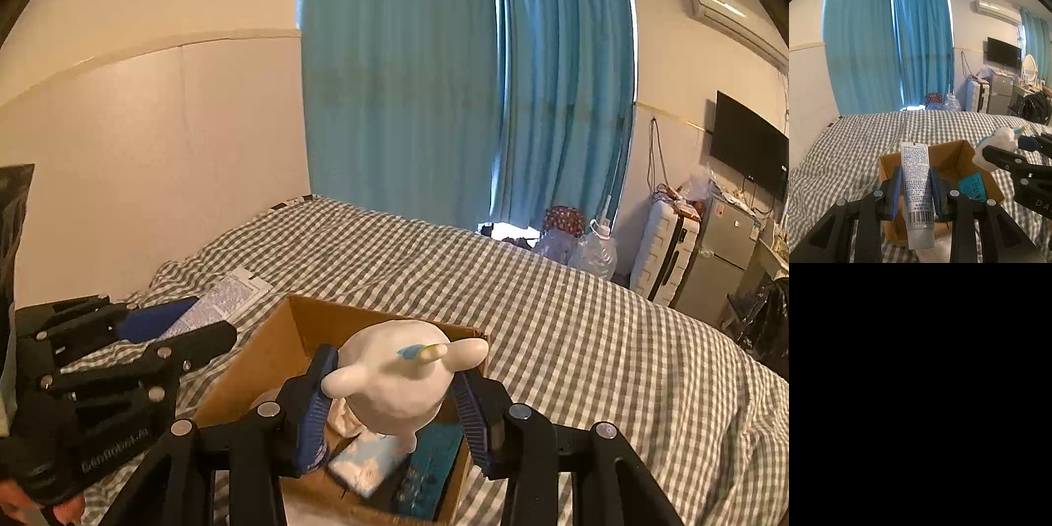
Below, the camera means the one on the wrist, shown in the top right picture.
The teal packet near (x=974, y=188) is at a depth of 23.9 centimeters.
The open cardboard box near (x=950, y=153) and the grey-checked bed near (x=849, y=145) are 38.1 centimeters apart.
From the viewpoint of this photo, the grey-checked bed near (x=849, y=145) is 43.7 centimeters away.
